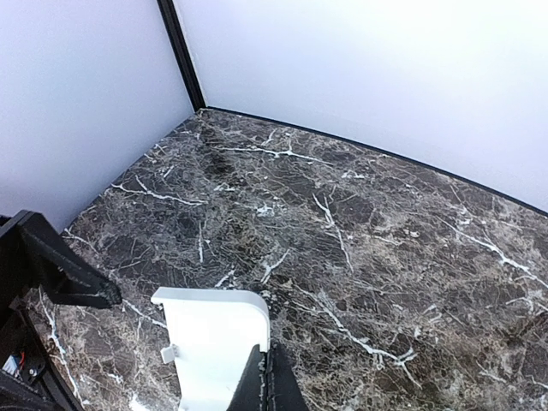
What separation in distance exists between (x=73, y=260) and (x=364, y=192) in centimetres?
47.4

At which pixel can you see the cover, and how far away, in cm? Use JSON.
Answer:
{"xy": [210, 338], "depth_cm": 9.2}

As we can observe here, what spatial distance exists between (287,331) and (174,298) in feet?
1.061

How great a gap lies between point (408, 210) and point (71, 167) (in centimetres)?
72.9

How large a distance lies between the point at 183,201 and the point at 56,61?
0.433m

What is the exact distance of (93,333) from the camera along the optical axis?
15.84 inches

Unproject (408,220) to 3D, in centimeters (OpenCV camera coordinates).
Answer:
(24.0, 2.4, 45.7)

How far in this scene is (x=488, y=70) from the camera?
351 mm

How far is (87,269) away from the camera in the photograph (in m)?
0.145

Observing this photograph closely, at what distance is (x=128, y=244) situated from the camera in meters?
0.520

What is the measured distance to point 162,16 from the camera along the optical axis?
2.127ft

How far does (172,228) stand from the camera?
0.529 meters

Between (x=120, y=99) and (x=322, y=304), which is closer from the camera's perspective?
(x=322, y=304)

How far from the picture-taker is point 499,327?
30.5 centimetres

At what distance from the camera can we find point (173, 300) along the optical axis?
8.7cm

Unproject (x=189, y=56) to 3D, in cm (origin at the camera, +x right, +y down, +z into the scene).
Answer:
(-21.9, -42.9, 75.0)

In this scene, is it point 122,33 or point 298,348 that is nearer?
point 298,348
